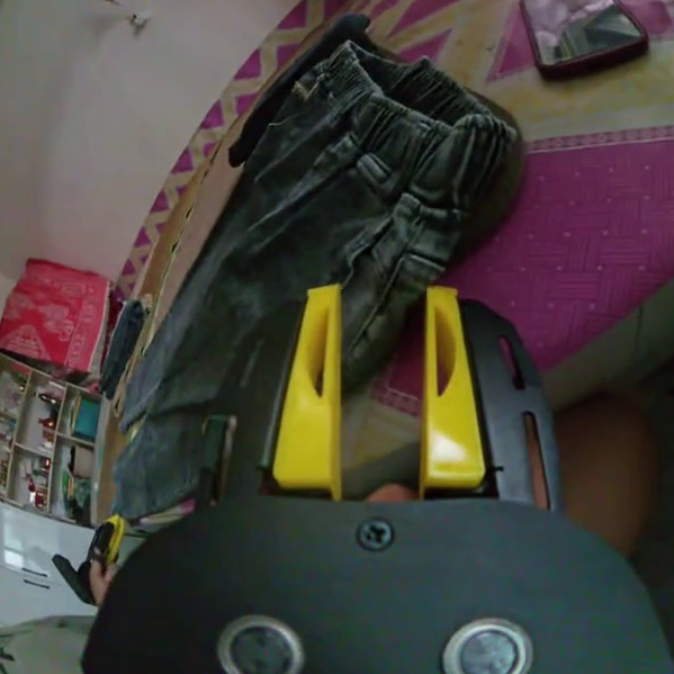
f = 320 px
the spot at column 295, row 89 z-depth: 49.2 cm
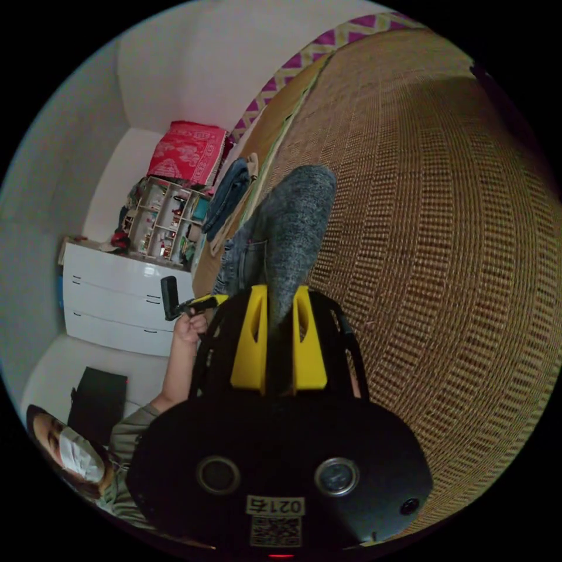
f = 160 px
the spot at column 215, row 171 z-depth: 226.0 cm
